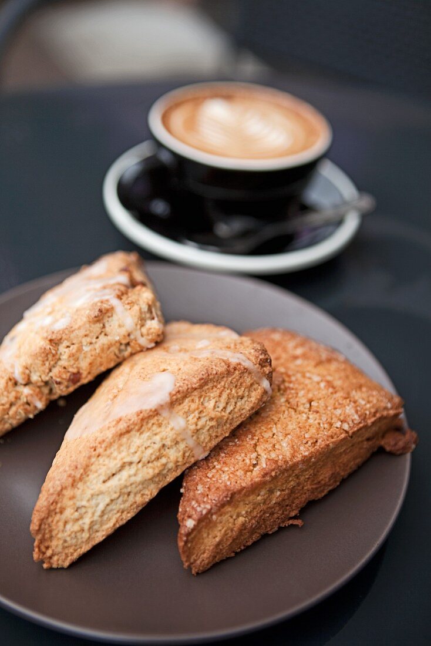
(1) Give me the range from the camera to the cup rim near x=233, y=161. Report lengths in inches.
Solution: Approx. 19.3 in.
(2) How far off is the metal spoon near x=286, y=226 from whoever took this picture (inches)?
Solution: Approx. 20.0 in.
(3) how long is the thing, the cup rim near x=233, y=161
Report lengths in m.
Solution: Approx. 0.097 m.
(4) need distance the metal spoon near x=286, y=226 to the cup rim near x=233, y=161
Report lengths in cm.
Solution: Approx. 4.7 cm.
